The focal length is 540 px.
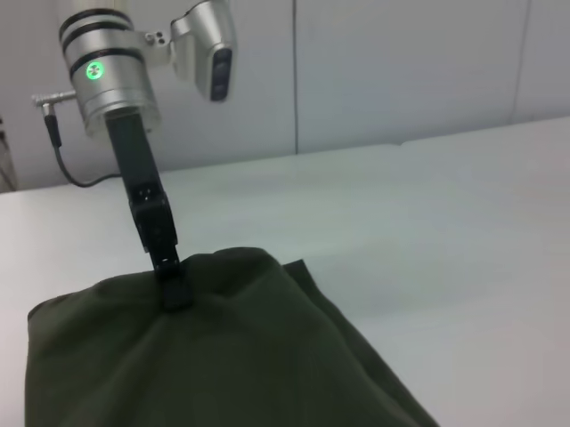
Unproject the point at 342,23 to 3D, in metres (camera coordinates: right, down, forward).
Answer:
(0.075, -0.278, 0.785)

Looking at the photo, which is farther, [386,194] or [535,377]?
[386,194]

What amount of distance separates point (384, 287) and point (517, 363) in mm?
125

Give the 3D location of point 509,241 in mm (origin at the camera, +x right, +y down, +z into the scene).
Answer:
(212, 25, 525)

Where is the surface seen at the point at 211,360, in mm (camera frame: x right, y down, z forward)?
(-54, 100, 373)

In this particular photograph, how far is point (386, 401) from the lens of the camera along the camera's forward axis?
13.21 inches

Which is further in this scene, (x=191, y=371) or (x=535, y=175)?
(x=535, y=175)

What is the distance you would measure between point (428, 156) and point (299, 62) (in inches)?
9.09

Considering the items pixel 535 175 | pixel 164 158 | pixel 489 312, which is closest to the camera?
pixel 489 312

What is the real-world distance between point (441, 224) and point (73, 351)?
1.219ft

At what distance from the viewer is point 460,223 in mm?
566

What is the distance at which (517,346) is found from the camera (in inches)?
14.96

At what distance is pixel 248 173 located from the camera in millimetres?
738

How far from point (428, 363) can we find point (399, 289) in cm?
9.5

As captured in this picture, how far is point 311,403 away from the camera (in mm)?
336

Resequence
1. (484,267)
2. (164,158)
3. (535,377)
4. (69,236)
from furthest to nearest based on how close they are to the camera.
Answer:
(164,158) → (69,236) → (484,267) → (535,377)

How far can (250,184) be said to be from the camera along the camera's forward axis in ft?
2.303

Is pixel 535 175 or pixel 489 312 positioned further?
pixel 535 175

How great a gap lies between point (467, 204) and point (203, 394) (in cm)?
38.8

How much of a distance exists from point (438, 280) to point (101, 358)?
0.908 ft

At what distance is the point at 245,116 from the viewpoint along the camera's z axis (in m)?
0.798

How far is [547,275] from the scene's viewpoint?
0.466 m

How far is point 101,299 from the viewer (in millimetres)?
427
